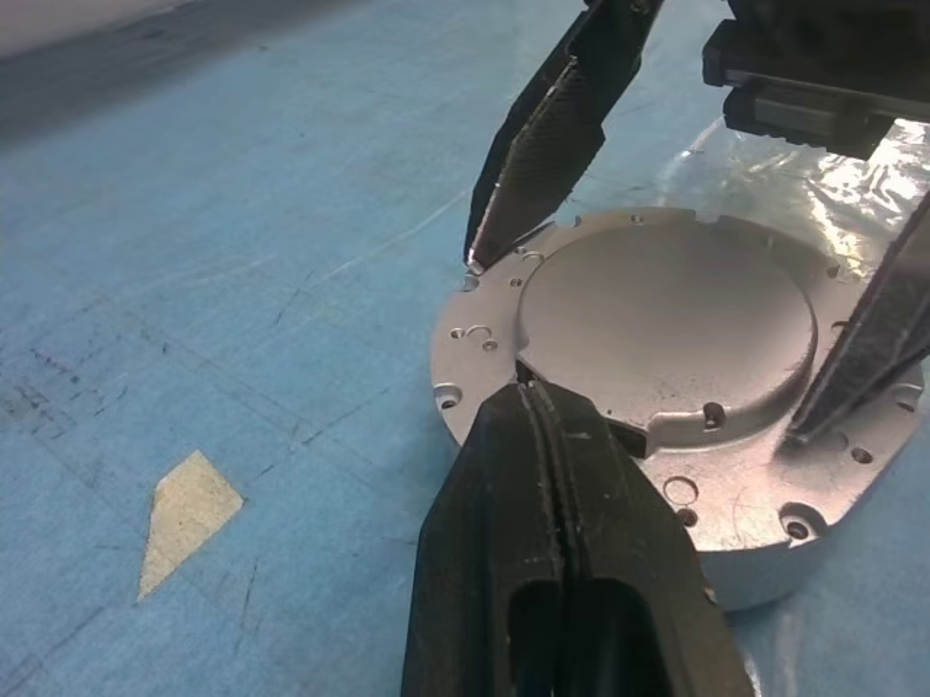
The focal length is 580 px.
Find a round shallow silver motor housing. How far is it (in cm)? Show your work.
Location: (689, 325)
Edges: (500, 260), (867, 488)
Size in the image = √((867 - 500)² + (488 - 260)²) = 432 px
Actual size ≈ 8.6 cm
Distance from the camera = focal length · actual size / size in the image = 580 · 8.6 / 432 = 11.5 cm
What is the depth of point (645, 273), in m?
0.122
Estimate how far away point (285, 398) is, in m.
0.164
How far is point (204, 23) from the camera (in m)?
0.450
